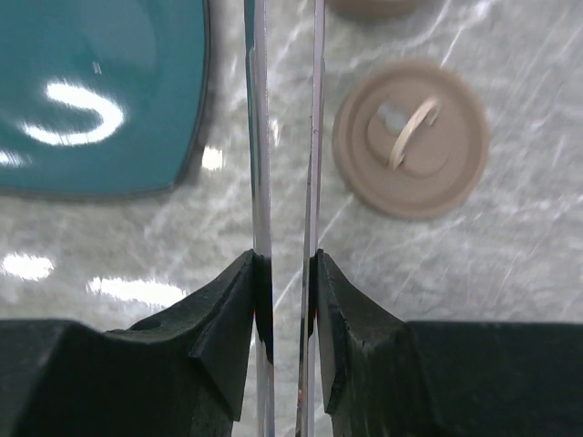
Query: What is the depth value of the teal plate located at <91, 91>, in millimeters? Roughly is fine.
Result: The teal plate located at <91, 91> is at a depth of 237 mm.
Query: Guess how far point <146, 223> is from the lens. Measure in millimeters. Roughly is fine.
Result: By my estimate, point <146, 223> is 253 mm from the camera.
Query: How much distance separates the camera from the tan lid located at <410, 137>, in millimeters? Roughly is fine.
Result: Relative to the camera, the tan lid located at <410, 137> sits at a depth of 259 mm.
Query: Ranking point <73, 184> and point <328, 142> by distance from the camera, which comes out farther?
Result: Given point <73, 184> and point <328, 142>, the farther one from the lens is point <328, 142>.
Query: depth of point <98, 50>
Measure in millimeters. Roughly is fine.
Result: The estimated depth of point <98, 50> from the camera is 237 mm.
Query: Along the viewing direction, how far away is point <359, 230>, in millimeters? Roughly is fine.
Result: Point <359, 230> has a depth from the camera of 273 mm.
